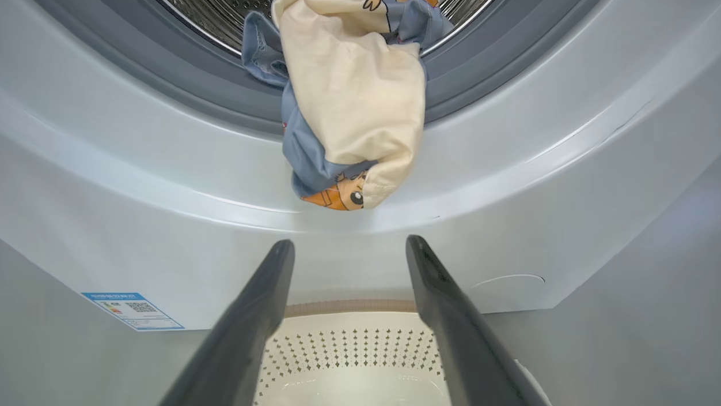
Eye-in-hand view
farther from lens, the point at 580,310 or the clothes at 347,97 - The point at 580,310.
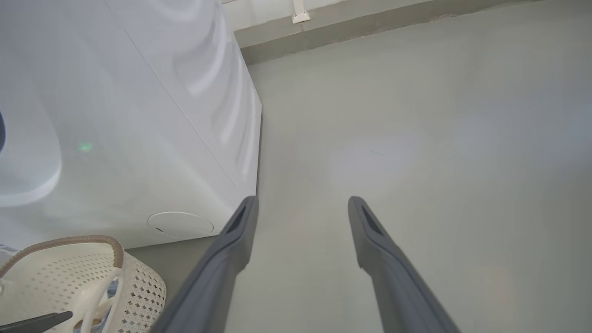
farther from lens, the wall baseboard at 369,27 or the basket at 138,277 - The wall baseboard.
